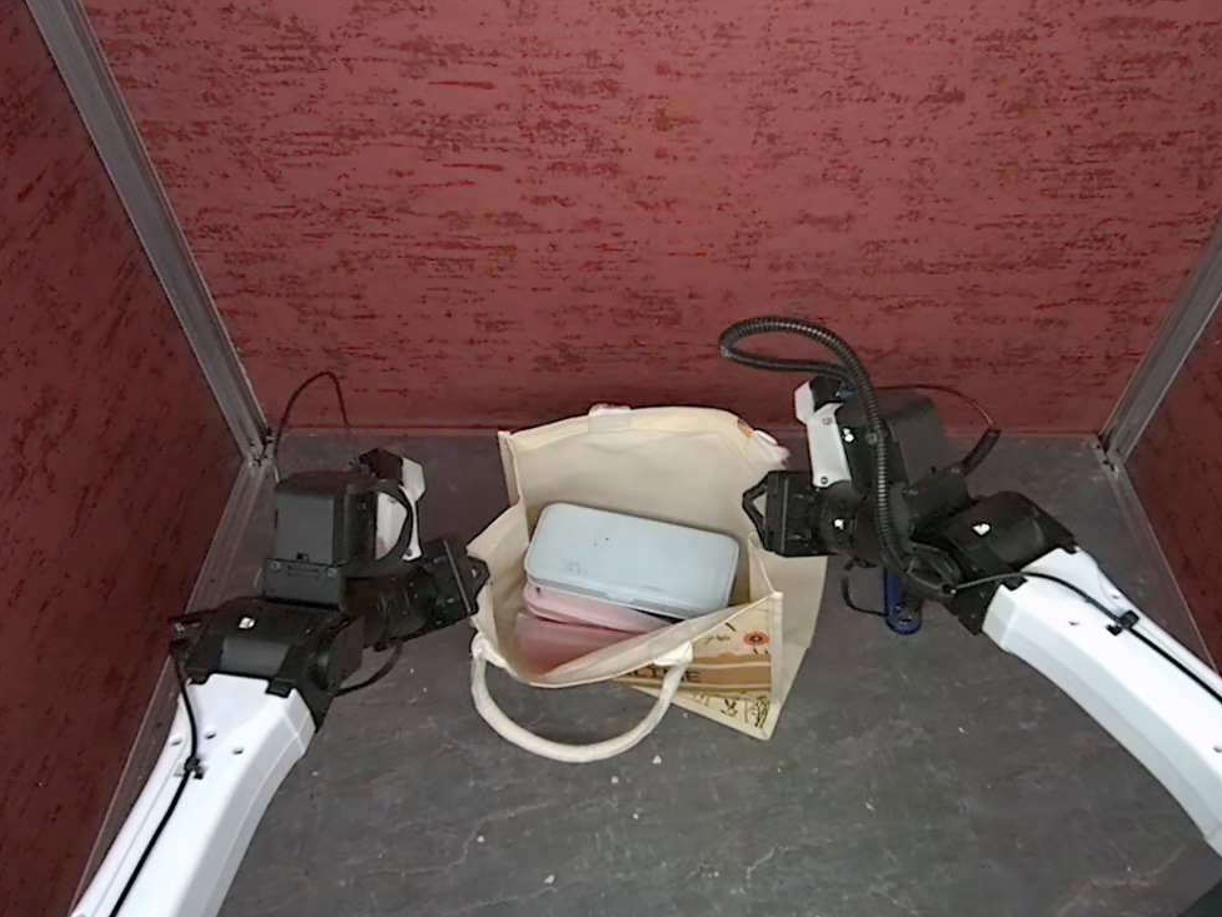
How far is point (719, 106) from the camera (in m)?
0.905
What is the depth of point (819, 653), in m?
1.007
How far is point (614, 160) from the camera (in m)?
0.946
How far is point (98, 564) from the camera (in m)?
0.904
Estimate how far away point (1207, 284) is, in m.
1.059
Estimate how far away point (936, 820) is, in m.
0.899
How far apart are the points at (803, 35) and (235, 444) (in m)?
0.886
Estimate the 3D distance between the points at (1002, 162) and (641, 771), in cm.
74.2
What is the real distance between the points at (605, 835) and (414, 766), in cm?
21.3
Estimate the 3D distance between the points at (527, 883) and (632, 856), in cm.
10.3
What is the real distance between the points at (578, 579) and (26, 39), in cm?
70.1
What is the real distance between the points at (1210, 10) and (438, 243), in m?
0.801
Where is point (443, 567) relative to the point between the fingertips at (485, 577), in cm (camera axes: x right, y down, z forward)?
-1.3, -1.4, -10.5
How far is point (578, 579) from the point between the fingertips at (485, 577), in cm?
12.2
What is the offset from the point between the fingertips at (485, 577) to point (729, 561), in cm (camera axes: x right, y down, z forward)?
22.0, -1.0, 9.7
